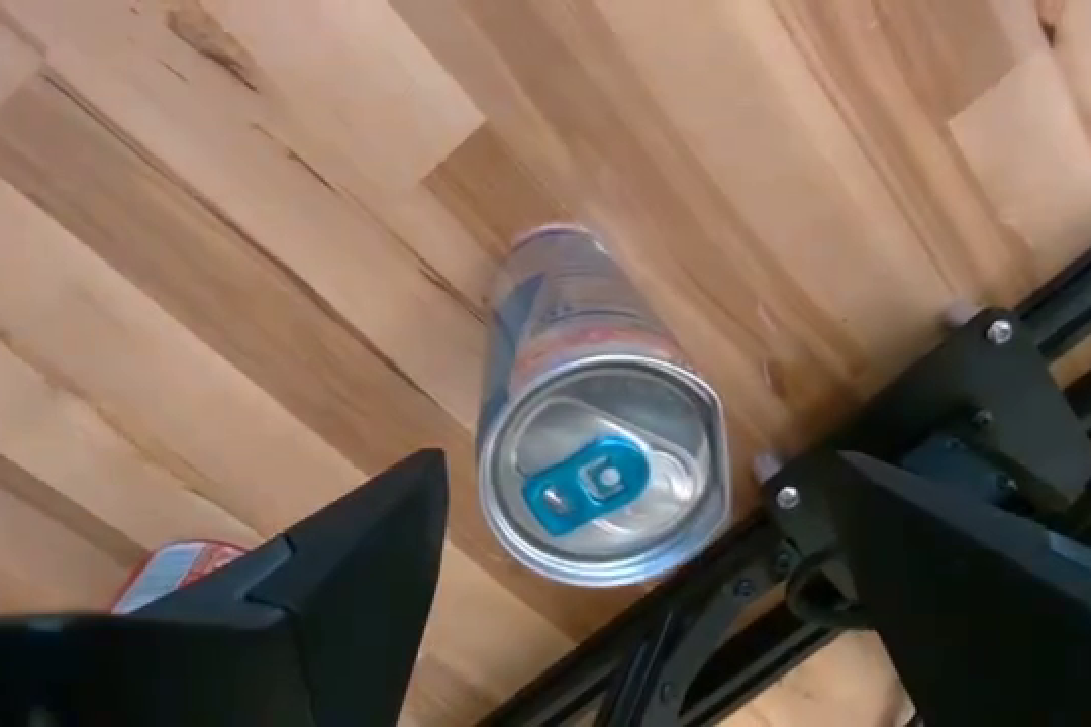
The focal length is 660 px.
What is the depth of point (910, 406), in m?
0.265
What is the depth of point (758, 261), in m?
0.259
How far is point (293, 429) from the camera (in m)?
0.257
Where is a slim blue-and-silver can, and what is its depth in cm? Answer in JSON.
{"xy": [601, 427], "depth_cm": 12.9}
